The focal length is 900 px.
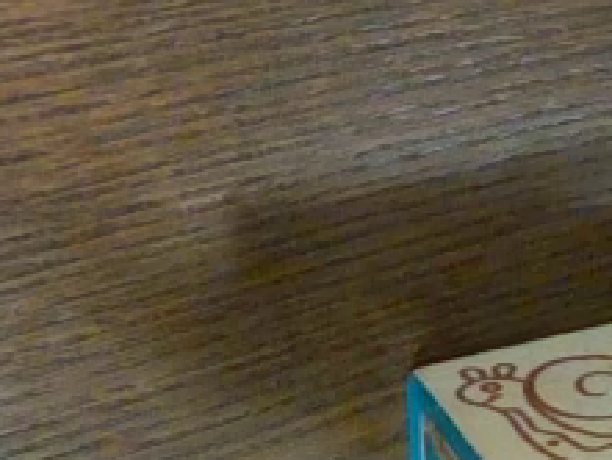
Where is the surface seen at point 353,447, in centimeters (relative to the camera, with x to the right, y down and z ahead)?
(0.6, 2.6, 10.7)

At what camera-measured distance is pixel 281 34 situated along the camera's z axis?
0.09 metres

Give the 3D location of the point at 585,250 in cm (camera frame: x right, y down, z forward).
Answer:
(3.4, 0.3, 10.7)

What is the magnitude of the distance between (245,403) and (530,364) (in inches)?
1.29

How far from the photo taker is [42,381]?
95 millimetres

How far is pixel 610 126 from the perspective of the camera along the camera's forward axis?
102mm

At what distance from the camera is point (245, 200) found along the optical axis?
0.09 meters

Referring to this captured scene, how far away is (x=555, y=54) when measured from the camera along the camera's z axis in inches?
3.86

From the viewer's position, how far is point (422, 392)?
102mm

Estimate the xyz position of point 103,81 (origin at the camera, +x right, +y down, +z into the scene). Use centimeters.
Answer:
(-1.8, -1.4, 8.8)

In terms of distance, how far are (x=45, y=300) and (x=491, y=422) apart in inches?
1.83

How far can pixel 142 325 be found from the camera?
9.6 centimetres

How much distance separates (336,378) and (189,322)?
0.060 ft

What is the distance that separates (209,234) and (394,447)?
0.118 feet

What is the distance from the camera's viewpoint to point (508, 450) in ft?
0.28

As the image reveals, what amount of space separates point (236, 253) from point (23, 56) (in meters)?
0.03

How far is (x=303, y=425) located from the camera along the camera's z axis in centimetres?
10.4

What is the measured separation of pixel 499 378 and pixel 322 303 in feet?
0.07
